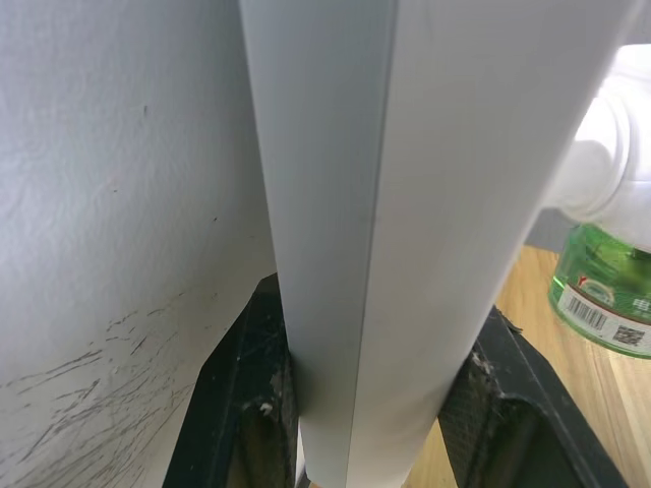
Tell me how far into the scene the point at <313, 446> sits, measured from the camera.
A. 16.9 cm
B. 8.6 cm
B. 8.6 cm

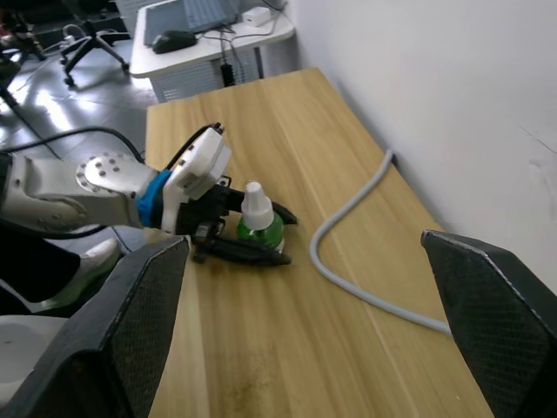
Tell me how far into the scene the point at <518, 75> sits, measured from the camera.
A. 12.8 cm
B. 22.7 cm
B. 22.7 cm

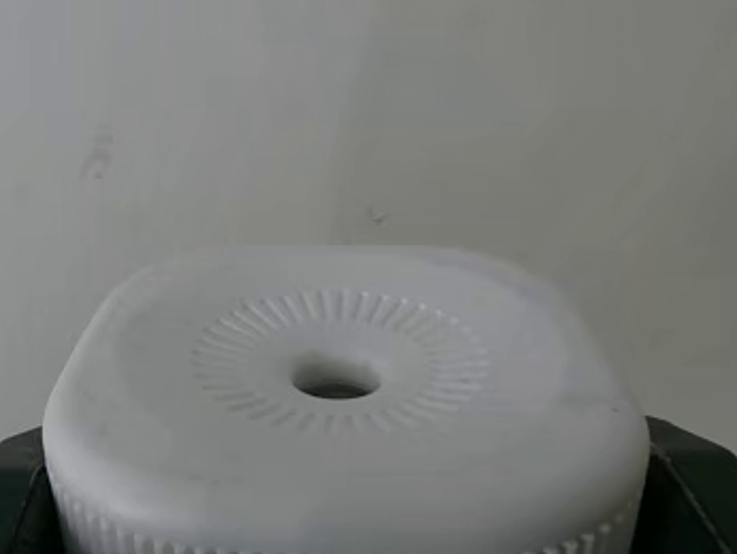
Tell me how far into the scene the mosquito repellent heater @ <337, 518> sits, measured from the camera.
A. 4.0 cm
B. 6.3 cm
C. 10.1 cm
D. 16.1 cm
B. 6.3 cm

